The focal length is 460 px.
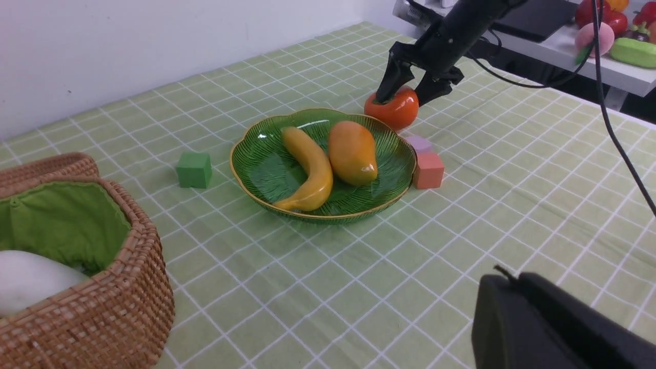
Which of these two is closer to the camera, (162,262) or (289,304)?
(162,262)

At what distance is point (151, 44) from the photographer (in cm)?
80.1

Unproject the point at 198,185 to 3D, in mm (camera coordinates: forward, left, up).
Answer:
(633, 182, 6)

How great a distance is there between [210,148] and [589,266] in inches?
21.60

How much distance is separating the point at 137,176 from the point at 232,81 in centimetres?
33.2

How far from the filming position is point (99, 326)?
35.0cm

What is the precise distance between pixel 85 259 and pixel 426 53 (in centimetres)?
49.2

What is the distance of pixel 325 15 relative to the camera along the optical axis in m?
1.090

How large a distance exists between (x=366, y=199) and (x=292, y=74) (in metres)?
0.437

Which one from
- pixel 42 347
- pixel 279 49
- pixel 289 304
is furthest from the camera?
pixel 279 49

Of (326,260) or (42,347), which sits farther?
(326,260)

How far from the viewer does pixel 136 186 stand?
636 mm

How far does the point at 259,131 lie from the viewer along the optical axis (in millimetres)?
672

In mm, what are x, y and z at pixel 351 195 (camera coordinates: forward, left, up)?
(630, -27, -7)

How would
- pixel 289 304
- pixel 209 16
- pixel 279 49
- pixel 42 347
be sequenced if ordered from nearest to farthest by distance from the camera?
pixel 42 347, pixel 289 304, pixel 209 16, pixel 279 49

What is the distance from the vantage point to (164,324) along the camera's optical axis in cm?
43.2

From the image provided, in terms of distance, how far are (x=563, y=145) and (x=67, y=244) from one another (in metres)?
0.747

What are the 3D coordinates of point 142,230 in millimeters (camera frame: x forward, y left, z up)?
(393, 160, -34)

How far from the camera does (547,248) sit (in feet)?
1.926

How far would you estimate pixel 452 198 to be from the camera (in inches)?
25.94

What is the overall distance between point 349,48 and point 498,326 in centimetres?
105.9

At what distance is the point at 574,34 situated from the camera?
4.148ft

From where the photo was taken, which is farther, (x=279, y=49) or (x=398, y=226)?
(x=279, y=49)
